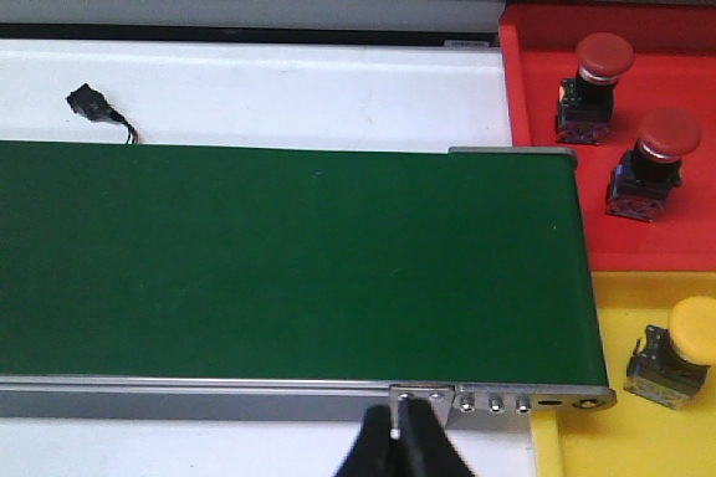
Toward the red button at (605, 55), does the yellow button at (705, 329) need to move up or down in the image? up
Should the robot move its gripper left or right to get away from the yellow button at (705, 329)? left
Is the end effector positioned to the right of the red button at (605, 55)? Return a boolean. False
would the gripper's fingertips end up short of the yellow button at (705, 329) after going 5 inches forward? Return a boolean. True
